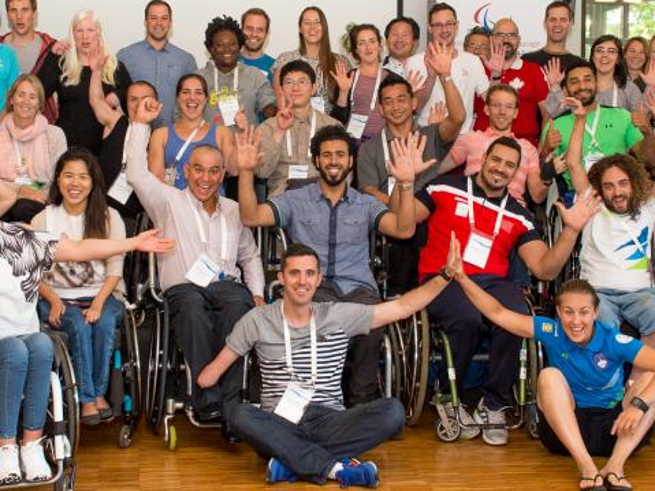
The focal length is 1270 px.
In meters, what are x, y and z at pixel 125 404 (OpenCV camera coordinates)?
(-0.76, 0.59, 4.72)

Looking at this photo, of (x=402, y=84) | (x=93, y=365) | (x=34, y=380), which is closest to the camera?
(x=34, y=380)

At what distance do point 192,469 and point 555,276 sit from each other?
177 centimetres

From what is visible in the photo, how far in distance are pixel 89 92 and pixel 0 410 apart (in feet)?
8.32

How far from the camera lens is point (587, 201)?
16.6 feet

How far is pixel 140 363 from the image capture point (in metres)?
5.01

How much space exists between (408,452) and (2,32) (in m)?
4.22

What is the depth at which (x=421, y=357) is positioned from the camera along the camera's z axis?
15.7 ft

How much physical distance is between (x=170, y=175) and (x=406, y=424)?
152cm

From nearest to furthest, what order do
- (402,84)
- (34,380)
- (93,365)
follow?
1. (34,380)
2. (93,365)
3. (402,84)

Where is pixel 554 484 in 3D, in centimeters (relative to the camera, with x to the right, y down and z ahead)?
(75, 79, 428)

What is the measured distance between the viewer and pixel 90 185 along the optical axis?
15.7 ft

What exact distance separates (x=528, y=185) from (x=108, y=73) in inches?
80.9

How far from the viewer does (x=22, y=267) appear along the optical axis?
156 inches

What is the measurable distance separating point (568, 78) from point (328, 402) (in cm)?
253

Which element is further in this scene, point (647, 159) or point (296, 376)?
point (647, 159)

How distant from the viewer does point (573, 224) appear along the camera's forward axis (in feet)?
16.1

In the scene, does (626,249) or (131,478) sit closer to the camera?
(131,478)

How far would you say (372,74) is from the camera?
21.1 feet

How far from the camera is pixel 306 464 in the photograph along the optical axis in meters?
4.18

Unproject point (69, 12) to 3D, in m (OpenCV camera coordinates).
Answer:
(-1.67, -1.50, 8.09)

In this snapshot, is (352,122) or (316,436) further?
(352,122)

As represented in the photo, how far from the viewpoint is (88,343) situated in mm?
4562
